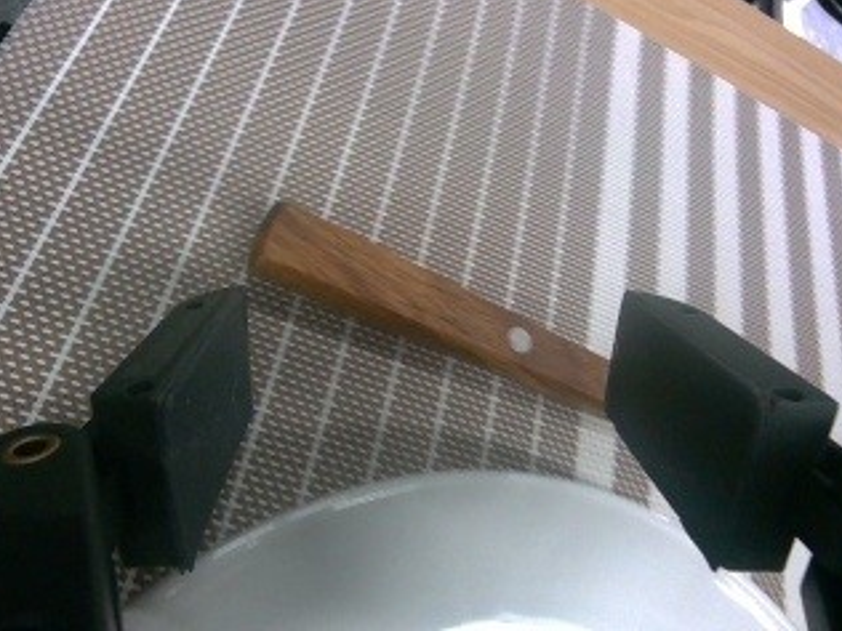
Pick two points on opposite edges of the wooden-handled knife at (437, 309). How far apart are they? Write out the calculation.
Actual size: about 1.5 cm
Endpoints: (422, 341), (451, 281)
Size in the image = sqrt((451 - 422)^2 + (341 - 281)^2) = 67 px
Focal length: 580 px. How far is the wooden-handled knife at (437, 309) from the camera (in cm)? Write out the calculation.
Depth = focal length * actual size / size in the image = 580 * 1.5 / 67 = 13.0 cm
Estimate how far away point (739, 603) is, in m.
0.106
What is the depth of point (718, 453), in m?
0.076
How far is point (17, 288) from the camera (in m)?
0.110
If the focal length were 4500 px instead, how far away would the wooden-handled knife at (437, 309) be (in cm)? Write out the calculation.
Depth = focal length * actual size / size in the image = 4500 * 1.5 / 67 = 100.7 cm
